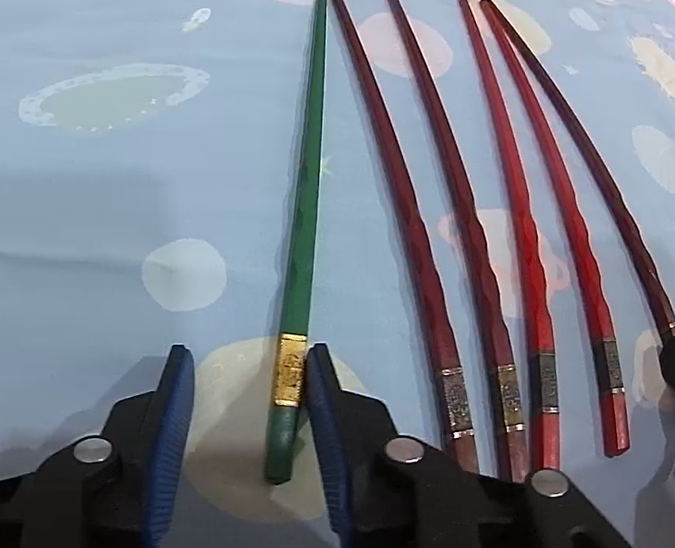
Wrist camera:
the depth at the spot at (x=205, y=316) (inches)? Tell me briefly.
Answer:
Depth: 5.2 inches.
How far back from the lens is the spot at (x=466, y=508) (inches)? Answer in a sentence.
Answer:
That's 2.7 inches.
which one is more distant the spot at (x=447, y=190) or the spot at (x=126, y=315)
Answer in a sentence.
Answer:
The spot at (x=447, y=190) is farther.
